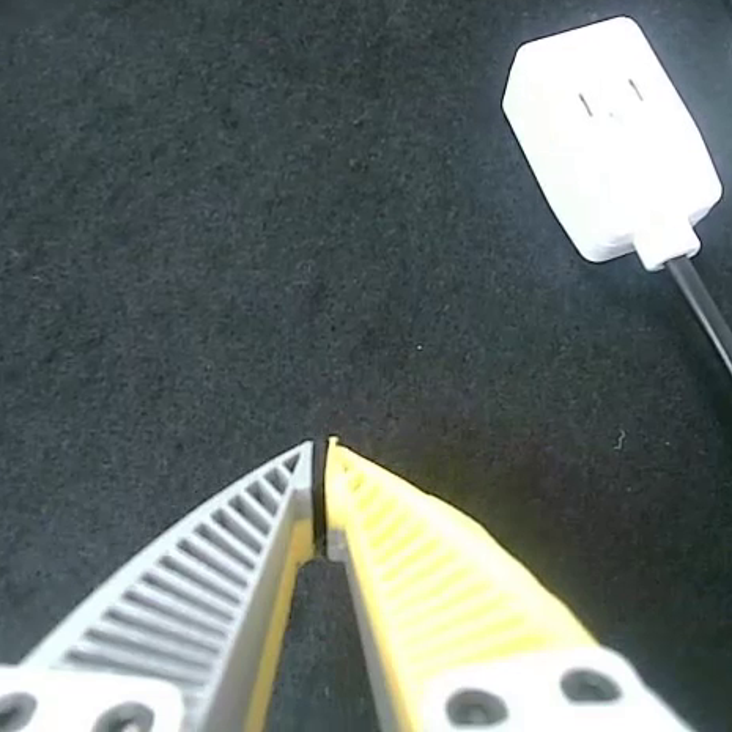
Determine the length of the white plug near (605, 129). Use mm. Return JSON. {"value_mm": 55}
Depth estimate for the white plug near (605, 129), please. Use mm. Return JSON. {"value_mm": 153}
